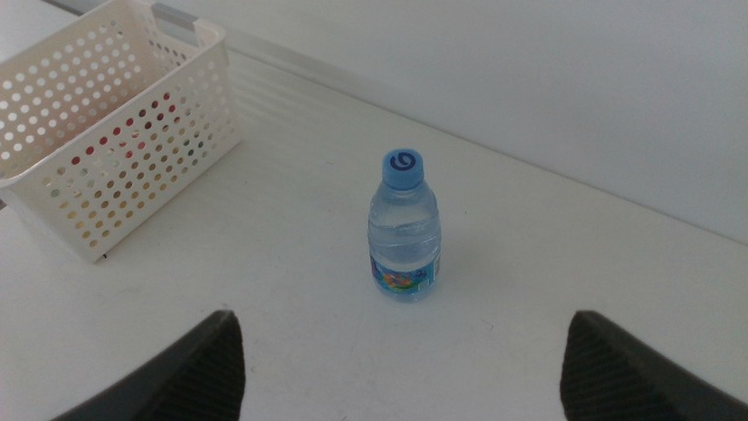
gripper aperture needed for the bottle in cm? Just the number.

6.0

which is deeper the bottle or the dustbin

dustbin

